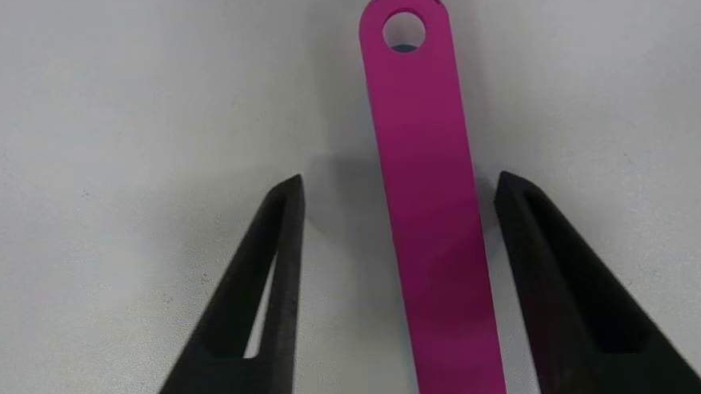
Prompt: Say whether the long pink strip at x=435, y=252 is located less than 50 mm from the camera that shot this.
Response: nope

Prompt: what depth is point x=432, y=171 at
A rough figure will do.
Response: 108 mm

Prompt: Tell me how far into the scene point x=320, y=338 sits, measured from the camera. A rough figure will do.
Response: 128 mm

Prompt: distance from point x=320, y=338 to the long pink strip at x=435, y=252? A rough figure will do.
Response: 39 mm

